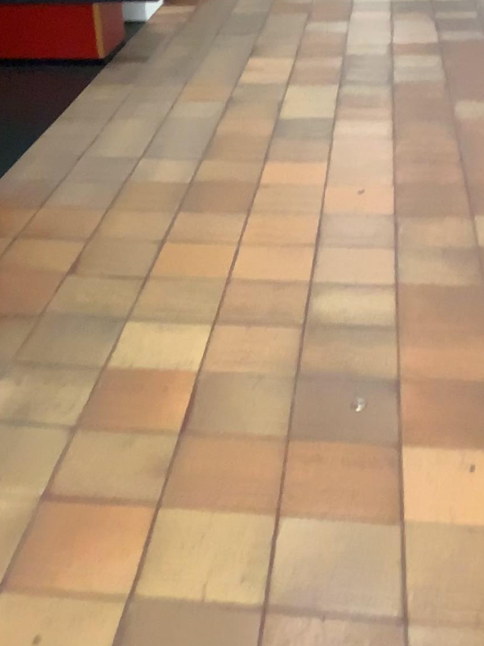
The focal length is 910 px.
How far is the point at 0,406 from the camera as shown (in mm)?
2252

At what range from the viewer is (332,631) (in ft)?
5.39

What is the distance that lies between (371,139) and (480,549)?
7.70 ft

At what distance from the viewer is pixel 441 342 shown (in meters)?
2.46

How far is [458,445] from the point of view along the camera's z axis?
208cm

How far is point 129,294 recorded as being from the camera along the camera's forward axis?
107 inches

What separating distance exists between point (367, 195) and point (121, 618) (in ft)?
6.66

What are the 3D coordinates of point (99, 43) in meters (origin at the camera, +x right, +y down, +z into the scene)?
(-0.76, -1.49, 4.85)

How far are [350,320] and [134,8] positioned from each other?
9.49ft

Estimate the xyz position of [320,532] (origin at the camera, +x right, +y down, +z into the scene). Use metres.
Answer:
(0.16, 0.42, 1.86)

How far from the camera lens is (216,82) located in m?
4.57

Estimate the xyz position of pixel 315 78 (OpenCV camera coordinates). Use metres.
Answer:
(0.37, -1.22, 4.56)

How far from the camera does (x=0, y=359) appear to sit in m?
2.43

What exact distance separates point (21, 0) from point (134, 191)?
178cm

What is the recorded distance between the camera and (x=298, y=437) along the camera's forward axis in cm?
212

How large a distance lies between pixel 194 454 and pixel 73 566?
16.0 inches

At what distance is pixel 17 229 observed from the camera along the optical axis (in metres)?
3.15
